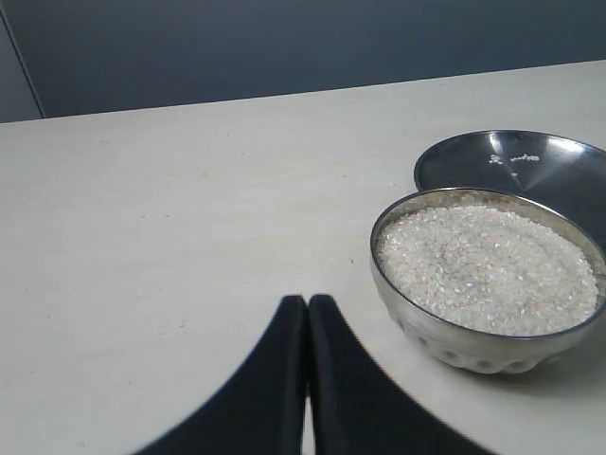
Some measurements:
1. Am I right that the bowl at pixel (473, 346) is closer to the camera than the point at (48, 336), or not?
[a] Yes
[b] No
[a] Yes
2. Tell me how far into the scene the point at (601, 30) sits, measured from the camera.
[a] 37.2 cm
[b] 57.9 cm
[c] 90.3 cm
[c] 90.3 cm
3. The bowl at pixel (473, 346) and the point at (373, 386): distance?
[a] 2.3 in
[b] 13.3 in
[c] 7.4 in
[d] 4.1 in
[c] 7.4 in
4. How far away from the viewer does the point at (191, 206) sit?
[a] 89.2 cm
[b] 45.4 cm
[b] 45.4 cm
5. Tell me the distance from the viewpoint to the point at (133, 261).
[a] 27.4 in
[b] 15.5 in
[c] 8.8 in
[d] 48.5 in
[b] 15.5 in
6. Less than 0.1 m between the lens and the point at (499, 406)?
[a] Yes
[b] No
[b] No
